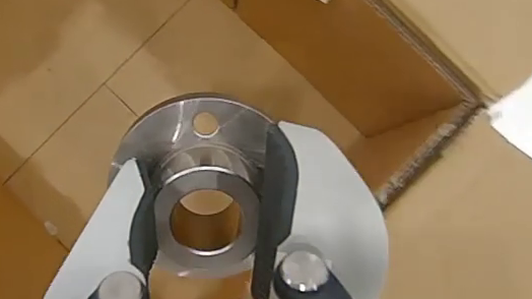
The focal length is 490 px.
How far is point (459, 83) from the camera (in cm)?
22.2
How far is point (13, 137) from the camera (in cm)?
37.7
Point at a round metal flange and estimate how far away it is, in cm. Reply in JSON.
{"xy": [202, 141], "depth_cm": 12.5}
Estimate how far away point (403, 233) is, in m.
0.21
